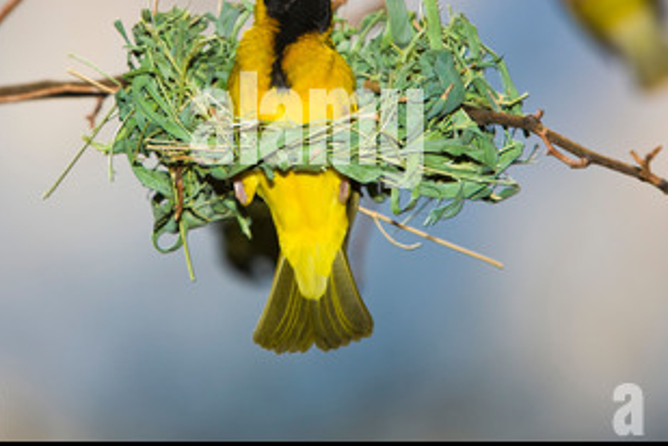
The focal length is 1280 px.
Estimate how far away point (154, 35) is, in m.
0.427
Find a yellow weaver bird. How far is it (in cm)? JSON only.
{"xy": [290, 193], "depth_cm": 43.8}
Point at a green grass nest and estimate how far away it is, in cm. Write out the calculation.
Position in the image: (357, 146)
Edge pixels: (89, 137), (522, 111)
Apparent span = sqrt((522 - 89)**2 + (137 - 111)**2) = 434 px
True span ~ 14.5 cm
Depth = focal length * true span / apparent span = 1280 * 14.5 / 434 = 42.8 cm
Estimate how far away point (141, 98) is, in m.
0.420
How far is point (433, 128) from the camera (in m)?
0.429
